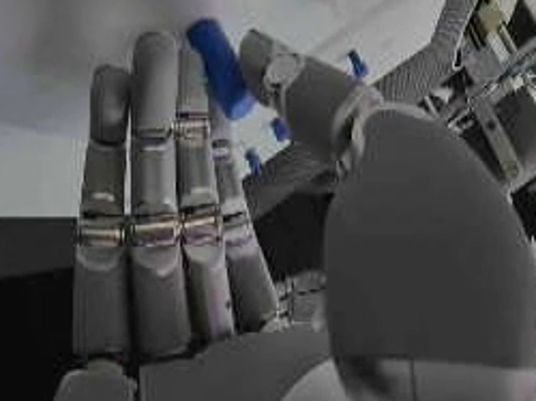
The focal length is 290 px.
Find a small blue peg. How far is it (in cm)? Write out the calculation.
Pixel: (217, 63)
Opposite edges: (200, 19), (241, 116)
Span in the image = sqrt((241 - 200)^2 + (116 - 19)^2) = 105 px
True span ≈ 4.1 cm
Distance from the camera = focal length * true span / span in the image = 290 * 4.1 / 105 = 11.3 cm
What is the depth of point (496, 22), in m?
1.133
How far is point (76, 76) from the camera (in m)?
0.111
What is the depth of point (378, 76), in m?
0.344
